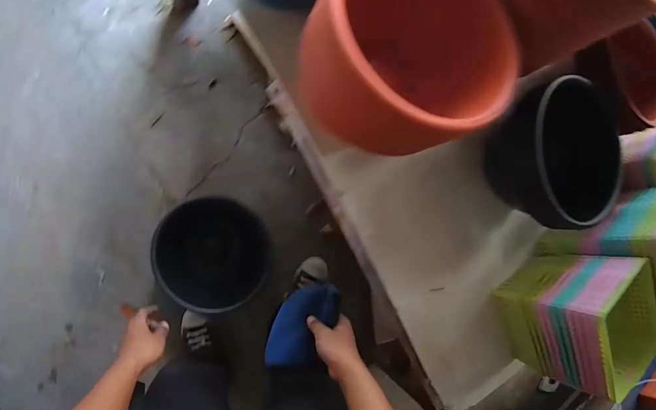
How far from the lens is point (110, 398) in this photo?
42.7 centimetres

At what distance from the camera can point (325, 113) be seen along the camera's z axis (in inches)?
25.18

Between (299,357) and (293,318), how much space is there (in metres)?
0.072

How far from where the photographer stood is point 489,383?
3.145 feet

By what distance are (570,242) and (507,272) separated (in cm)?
18.0

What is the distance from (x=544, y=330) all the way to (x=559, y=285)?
0.098 m

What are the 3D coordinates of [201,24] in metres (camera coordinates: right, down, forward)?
(-0.409, -0.595, 1.201)

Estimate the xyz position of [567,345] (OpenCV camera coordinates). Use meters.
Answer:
(0.502, 0.304, 0.703)

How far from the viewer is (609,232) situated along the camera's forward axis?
28.98 inches

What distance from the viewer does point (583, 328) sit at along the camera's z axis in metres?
0.638

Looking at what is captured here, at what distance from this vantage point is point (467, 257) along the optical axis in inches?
36.57

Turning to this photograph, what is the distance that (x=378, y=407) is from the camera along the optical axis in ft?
1.624

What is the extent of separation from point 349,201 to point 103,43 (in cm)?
97.9

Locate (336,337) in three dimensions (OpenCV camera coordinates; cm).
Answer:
(1.7, 19.7, 58.3)

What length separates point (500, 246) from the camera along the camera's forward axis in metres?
0.953

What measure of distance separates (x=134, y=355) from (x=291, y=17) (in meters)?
0.631

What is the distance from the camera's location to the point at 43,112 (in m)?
1.077
